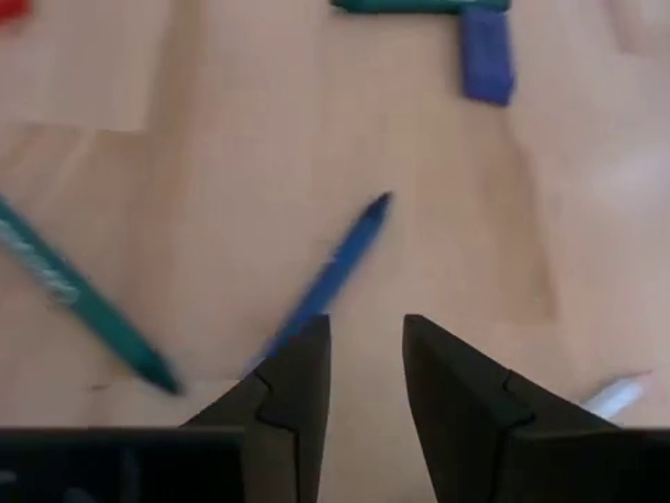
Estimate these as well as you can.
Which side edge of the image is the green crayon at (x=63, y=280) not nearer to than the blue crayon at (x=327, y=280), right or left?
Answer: right
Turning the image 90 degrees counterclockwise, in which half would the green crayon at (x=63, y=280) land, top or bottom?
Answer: bottom
